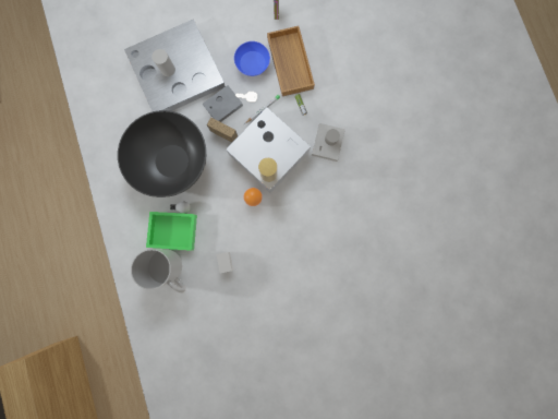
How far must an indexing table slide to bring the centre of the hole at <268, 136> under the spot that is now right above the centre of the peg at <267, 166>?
0.084 m
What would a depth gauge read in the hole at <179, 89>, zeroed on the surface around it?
0.011 m
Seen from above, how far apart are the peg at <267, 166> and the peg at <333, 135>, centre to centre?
0.172 m
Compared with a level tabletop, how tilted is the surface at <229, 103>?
1°
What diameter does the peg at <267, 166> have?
0.039 m
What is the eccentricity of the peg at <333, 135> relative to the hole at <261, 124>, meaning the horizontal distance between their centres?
0.165 m
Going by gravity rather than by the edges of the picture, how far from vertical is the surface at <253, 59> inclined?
90°
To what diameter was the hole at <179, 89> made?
0.036 m
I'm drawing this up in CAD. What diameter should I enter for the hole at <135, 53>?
0.020 m
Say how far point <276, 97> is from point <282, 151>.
0.149 m
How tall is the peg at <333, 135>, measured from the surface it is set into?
0.026 m
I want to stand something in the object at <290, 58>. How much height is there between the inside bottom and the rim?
0.020 m
